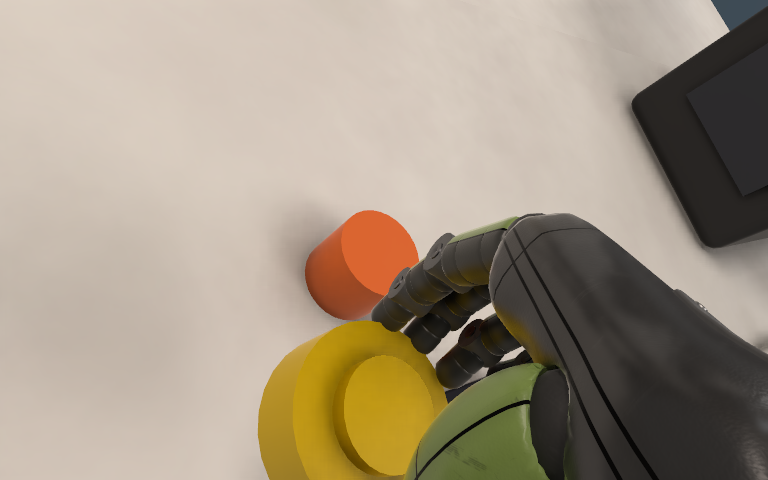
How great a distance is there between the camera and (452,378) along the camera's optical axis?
8.19 inches

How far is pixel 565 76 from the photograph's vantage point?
73.5cm

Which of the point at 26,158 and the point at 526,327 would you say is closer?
the point at 526,327

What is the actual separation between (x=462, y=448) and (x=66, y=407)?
0.232 meters

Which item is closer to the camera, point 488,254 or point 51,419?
point 488,254

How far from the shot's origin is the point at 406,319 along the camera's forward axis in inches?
8.03

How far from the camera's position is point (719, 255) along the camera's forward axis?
0.778 metres

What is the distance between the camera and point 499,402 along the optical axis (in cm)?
9.6

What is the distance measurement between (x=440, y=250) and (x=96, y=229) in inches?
8.39

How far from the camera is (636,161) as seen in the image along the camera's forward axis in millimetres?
750

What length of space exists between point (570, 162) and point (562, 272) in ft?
1.872

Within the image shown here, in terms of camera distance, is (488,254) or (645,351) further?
(488,254)

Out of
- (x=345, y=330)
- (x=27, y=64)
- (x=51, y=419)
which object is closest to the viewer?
(x=345, y=330)

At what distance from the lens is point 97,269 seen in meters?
0.287

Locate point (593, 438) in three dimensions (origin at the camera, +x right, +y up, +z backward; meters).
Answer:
(0.031, -0.029, -0.079)

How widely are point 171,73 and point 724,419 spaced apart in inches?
14.99

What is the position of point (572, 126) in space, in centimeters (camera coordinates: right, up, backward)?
(24.2, 14.6, -68.2)

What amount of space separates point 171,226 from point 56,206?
0.060 meters

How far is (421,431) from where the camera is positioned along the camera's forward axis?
0.619 ft

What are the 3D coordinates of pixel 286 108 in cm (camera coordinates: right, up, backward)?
(-7.6, 10.3, -41.5)

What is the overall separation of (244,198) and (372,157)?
0.129 m

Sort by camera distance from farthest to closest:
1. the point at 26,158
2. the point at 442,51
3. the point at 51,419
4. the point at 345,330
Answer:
1. the point at 442,51
2. the point at 26,158
3. the point at 51,419
4. the point at 345,330

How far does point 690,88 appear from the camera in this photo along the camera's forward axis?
2.431ft
